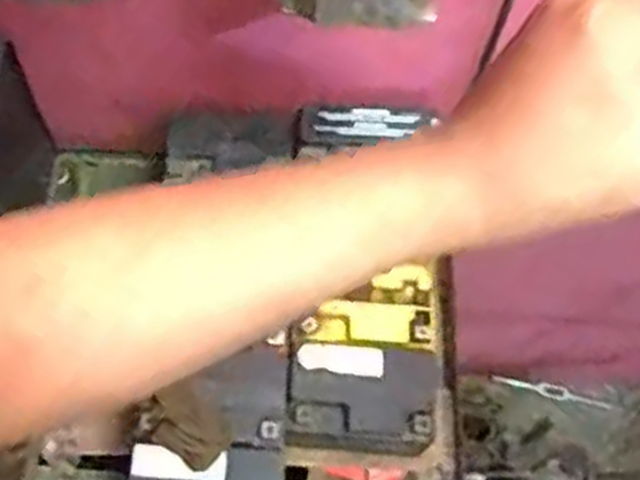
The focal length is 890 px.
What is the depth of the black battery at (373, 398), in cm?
70.5
